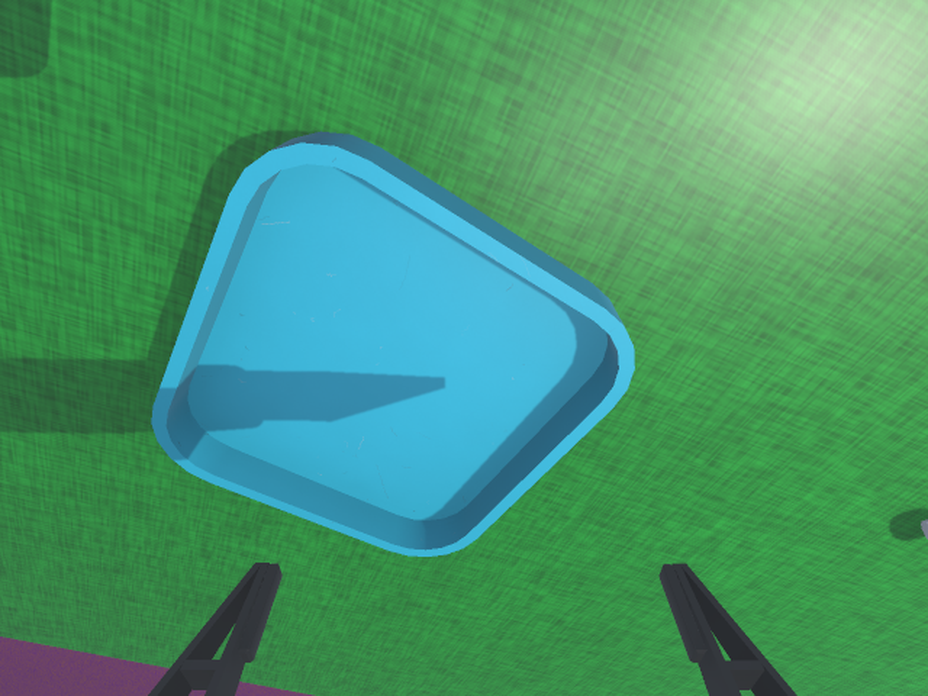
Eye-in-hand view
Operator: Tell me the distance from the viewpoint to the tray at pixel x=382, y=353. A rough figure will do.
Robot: about 17 cm
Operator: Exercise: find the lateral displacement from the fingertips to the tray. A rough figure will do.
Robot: left: 3 cm
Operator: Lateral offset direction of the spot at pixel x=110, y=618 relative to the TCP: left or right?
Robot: left
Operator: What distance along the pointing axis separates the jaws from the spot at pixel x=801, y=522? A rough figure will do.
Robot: about 8 cm
